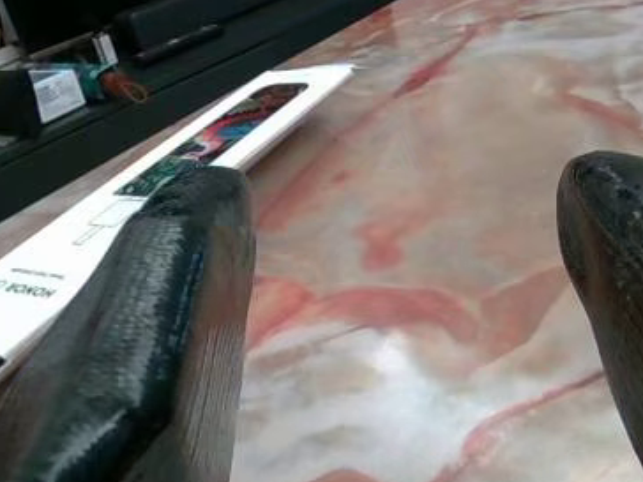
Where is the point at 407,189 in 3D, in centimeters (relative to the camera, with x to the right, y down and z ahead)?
(4.0, -2.4, 33.8)

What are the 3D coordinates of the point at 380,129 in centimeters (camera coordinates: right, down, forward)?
(3.3, -6.3, 40.7)

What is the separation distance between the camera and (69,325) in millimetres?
63

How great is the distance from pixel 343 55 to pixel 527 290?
345 mm

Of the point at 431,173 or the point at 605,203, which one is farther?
the point at 431,173

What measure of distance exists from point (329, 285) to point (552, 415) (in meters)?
0.108

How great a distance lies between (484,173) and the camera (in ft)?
1.090

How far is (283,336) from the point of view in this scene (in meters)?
0.263

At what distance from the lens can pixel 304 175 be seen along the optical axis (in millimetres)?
379

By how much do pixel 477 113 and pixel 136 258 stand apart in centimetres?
35.0

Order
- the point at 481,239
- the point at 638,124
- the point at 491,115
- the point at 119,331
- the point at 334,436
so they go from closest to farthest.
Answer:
the point at 119,331
the point at 334,436
the point at 481,239
the point at 638,124
the point at 491,115

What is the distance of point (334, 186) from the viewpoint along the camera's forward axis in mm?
358

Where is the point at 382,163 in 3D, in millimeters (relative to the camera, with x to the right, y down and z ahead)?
(31, -40, 369)

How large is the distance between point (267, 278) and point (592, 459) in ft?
0.501

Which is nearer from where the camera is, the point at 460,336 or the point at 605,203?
the point at 605,203

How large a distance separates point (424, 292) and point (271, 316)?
5.9 cm

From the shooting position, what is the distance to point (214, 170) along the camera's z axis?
0.096m

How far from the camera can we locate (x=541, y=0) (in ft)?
1.836

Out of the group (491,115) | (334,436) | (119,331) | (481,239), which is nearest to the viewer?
(119,331)

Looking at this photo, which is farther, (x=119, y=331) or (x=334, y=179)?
(x=334, y=179)

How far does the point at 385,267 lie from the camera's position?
285 millimetres

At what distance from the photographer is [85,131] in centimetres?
108.1

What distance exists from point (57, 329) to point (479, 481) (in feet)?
0.498
